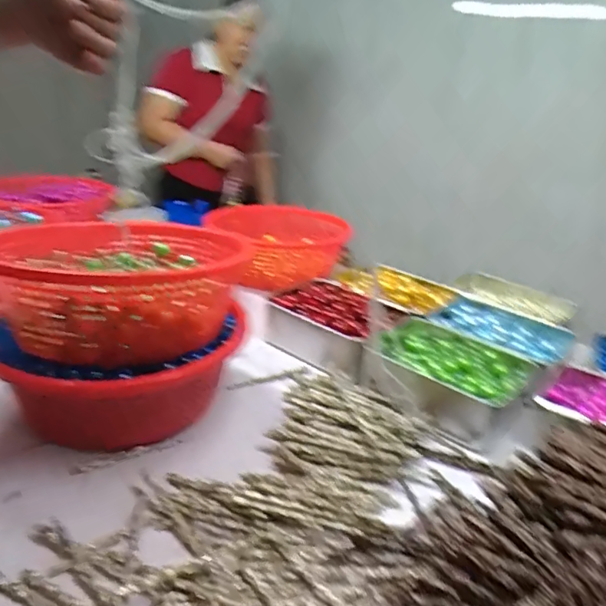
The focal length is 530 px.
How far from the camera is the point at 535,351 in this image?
90.2 cm

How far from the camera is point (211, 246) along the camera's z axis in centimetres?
88.9

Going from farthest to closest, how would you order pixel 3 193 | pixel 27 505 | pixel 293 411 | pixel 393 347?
pixel 3 193 > pixel 393 347 > pixel 293 411 > pixel 27 505

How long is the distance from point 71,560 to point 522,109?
6.492 feet

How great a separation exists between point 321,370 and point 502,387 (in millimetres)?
286

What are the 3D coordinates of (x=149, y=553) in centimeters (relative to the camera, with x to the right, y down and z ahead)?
(-16.5, 26.9, 57.5)

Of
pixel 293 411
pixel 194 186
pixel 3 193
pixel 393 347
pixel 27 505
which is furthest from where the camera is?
pixel 194 186

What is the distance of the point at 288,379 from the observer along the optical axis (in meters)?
0.881

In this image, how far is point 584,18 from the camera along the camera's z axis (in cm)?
166.4

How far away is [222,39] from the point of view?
137.8 cm

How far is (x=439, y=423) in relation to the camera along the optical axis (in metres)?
0.807

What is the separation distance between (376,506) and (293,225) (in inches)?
33.34

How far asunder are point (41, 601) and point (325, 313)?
590 millimetres

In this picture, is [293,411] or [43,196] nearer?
[293,411]

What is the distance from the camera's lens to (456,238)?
2.358 meters

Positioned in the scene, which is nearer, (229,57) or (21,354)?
(21,354)

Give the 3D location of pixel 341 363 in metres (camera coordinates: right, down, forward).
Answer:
(0.066, 0.103, 0.914)

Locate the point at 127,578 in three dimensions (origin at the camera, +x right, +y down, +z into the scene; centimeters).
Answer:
(-17.1, 26.9, 52.2)

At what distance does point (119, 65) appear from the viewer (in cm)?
55.3

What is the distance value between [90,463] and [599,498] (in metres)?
0.568

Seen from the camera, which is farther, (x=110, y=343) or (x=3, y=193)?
(x=3, y=193)

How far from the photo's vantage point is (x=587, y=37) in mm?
1691

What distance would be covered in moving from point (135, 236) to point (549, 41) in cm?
157.7
